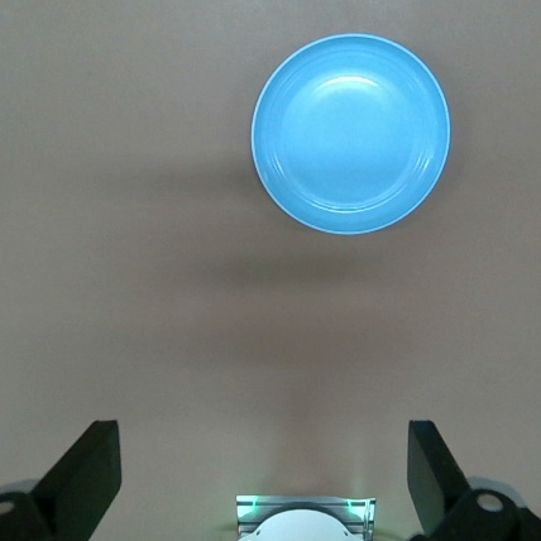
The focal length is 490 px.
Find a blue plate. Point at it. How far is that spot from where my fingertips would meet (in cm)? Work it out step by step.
Where the fingertips would meet: pixel (265, 430), depth ≈ 16.4 cm
Blue plate: pixel (352, 114), depth ≈ 49.6 cm
Forward = object depth - fingertip depth = 49.6 - 16.4 = 33.2 cm
Right of the fingertips ≈ 6.7 cm
Down from the fingertips ≈ -19.5 cm
Distance = √(forward² + right² + down²) = √(33.2² + 6.7² + (-19.5)²) = 39.1 cm
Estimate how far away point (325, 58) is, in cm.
47.2
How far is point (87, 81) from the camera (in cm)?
48.7
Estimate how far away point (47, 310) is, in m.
0.57
